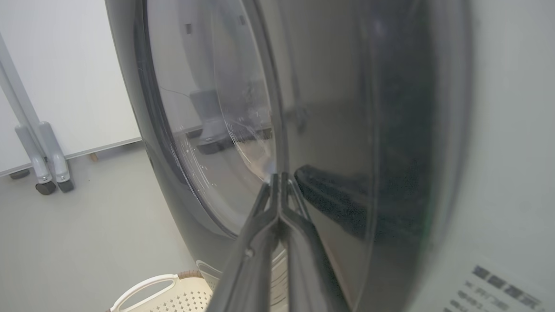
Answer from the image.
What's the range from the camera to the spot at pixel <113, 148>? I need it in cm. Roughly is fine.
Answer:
Roughly 114 cm from the viewpoint.
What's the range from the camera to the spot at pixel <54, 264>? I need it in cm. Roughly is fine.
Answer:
Roughly 60 cm from the viewpoint.
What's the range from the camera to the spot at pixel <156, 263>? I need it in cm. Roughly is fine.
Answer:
Roughly 60 cm from the viewpoint.
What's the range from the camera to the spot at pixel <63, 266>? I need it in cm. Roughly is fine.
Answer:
Roughly 60 cm from the viewpoint.
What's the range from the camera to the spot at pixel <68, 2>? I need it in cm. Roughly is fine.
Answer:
Roughly 76 cm from the viewpoint.
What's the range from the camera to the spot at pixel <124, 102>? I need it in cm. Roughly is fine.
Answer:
Roughly 100 cm from the viewpoint.
